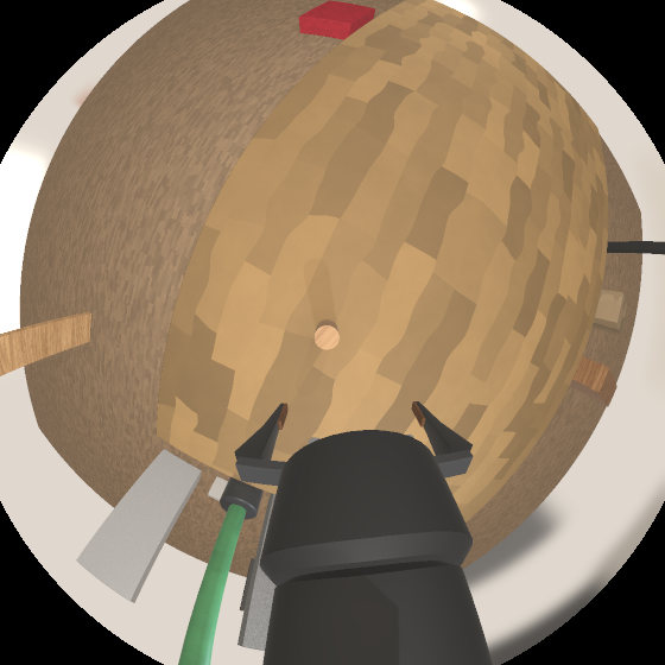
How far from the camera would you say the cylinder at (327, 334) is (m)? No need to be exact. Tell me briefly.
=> Maybe 0.27 meters.
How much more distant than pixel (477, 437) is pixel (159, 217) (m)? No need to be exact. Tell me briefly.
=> The gap is 0.72 meters.
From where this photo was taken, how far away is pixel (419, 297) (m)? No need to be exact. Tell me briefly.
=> 0.32 meters or so.
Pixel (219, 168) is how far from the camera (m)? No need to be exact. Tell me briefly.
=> Its depth is about 1.05 meters.
